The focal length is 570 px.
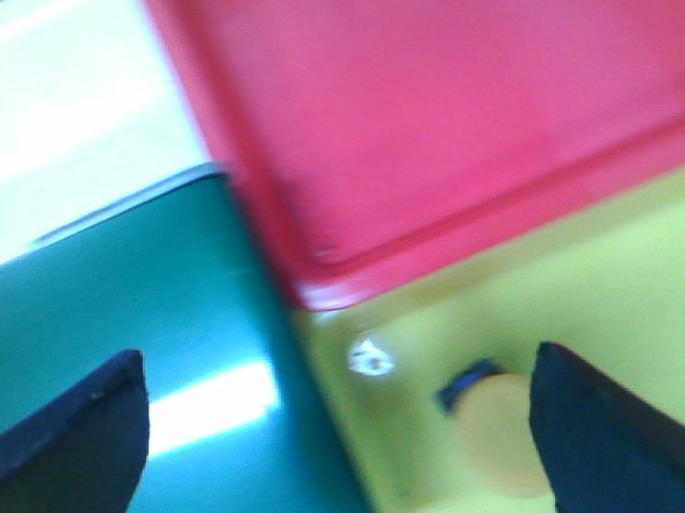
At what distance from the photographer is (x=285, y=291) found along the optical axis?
0.24 m

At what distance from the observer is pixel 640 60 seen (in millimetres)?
274

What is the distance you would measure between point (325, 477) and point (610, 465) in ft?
0.42

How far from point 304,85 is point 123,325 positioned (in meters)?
0.15

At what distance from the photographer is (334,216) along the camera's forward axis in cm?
28.0

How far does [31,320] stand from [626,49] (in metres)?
0.29

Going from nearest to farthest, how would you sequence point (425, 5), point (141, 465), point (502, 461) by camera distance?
point (141, 465) < point (502, 461) < point (425, 5)

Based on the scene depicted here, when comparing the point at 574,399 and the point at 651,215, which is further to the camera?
the point at 651,215

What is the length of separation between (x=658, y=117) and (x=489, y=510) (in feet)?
0.64

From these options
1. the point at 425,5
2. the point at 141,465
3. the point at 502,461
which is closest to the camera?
the point at 141,465

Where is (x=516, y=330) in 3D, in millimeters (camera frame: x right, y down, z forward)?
(79, 33, 263)

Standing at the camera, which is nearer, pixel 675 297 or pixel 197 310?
pixel 197 310

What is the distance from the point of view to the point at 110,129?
303 mm

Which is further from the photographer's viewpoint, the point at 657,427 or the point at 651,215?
the point at 651,215

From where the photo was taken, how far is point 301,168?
28.6 centimetres

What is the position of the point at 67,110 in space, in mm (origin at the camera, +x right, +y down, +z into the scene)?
(-148, -79, 307)

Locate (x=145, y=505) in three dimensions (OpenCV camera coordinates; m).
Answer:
(-0.068, 0.086, 0.203)

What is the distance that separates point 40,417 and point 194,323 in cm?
12.3

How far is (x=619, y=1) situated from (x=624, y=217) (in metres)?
0.11

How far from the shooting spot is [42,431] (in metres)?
0.08

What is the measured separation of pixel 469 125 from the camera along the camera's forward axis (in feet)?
0.92

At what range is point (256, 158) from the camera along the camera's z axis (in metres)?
0.28

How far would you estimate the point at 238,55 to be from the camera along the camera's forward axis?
0.30 m
